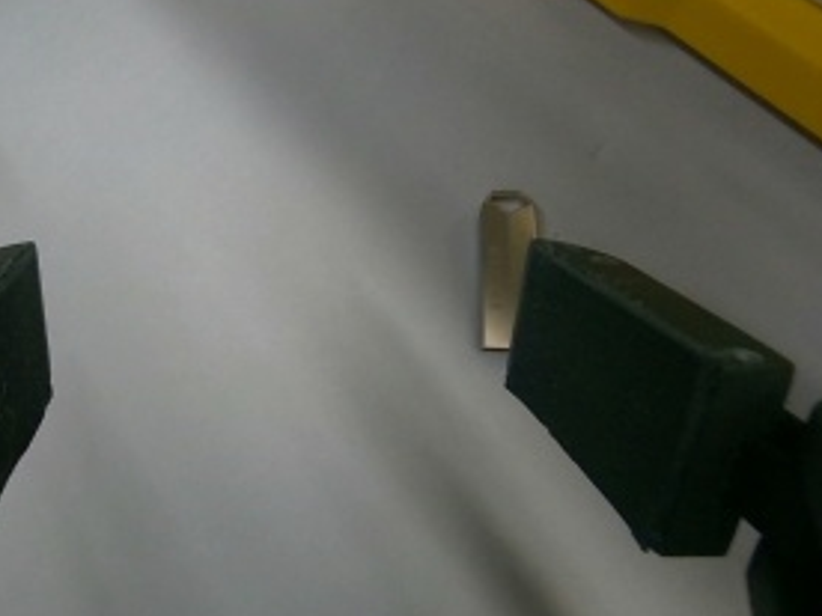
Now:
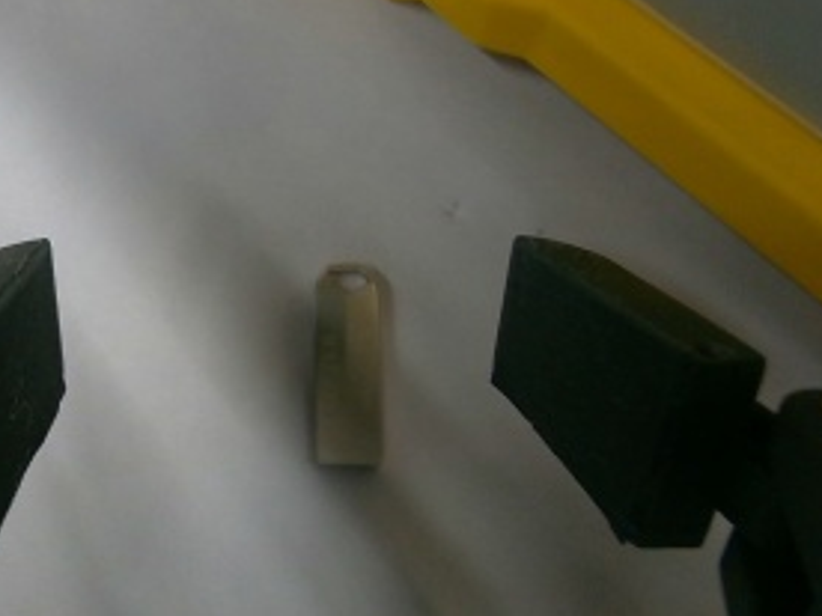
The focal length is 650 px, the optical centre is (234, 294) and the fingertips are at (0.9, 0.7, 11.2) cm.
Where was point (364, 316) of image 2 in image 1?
[523, 232]
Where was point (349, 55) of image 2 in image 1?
[504, 29]
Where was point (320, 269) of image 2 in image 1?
[483, 196]
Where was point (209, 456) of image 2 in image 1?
[387, 345]
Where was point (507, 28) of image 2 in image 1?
out of view
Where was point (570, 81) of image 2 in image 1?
[705, 44]
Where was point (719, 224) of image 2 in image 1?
out of view
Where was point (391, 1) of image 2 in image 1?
out of view
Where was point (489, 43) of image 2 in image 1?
[633, 14]
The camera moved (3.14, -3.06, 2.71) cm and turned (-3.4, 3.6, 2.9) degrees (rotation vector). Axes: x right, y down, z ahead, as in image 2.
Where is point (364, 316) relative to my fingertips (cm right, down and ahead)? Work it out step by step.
In image 1: (523, 232)
Lens distortion: small
Without the rotation = (523, 232) rotated by (3.4, -3.6, -2.9) degrees = (473, 182)
Parallax in y = 182 - 316 = -134 px
Pixels from centre = 182 - 294 = -112 px
Depth = (focal length * move down - pixels from centre * move ahead) / parallax = (650 * (-3.06) - (-112) * 2.71) / (-134) = (-1989 - (-303.52)) / (-134) = -1685.48 / (-134) = 12.6 cm
Right of the camera = (x - centre x) * depth / focal length = (364 - 234) * 12.6 / 650 = 2.5 cm
Down from the camera = (y - centre y) * depth / focal length = (316 - 294) * 12.6 / 650 = 0.4 cm
From the fingertips = (right, down, depth) - fingertips = (2.5, 0.4, 12.6) - (0.9, 0.7, 11.2) = (1.6, -0.3, 1.4) cm
Between the fingers? maybe
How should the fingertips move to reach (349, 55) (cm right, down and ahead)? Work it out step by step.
In image 1: (504, 29)
Lens distortion: small
Without the rotation = (504, 29) rotated by (3.4, -3.6, -2.9) degrees = (449, -23)
Parallax in x = 449 - 349 = 100 px
Pixels from centre = 449 - 234 = 215 px
Depth = (focal length * move right - pixels from centre * move ahead) / parallax = (650 * 3.14 - 215 * 2.71) / 100 = (2041 - 582.65) / 100 = 1458.35 / 100 = 14.6 cm
Right of the camera = (x - centre x) * depth / focal length = (349 - 234) * 14.6 / 650 = 2.6 cm
Down from the camera = (y - centre y) * depth / focal length = (55 - 294) * 14.6 / 650 = -5.4 cm
From the fingertips = (right, down, depth) - fingertips = (2.6, -5.4, 14.6) - (0.9, 0.7, 11.2) = (1.7, -6.1, 3.4) cm
Between the fingers? no
